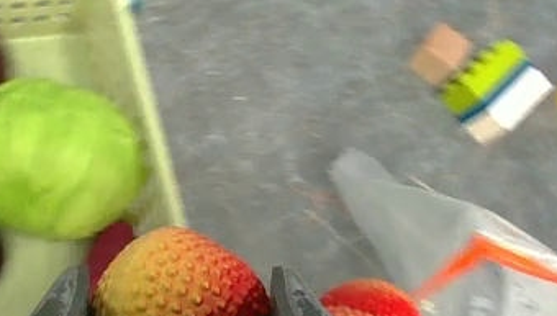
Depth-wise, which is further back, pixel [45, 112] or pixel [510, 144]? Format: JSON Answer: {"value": "pixel [510, 144]"}
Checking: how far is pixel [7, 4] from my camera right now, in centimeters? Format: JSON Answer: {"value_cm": 41.5}
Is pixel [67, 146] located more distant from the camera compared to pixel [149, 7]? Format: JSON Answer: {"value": false}
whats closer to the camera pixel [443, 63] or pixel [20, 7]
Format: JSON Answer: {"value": "pixel [20, 7]"}
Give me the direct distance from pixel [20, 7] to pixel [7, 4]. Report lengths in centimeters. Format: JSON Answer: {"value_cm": 0.9}
